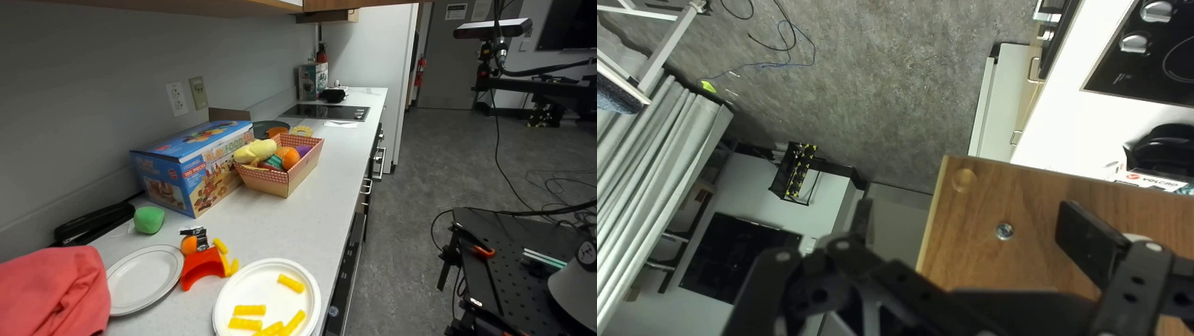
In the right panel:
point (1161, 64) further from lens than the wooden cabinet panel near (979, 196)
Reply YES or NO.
YES

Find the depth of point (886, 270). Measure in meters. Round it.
0.10 m

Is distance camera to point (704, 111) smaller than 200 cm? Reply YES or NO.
NO

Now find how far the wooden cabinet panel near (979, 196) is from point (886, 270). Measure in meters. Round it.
0.08 m

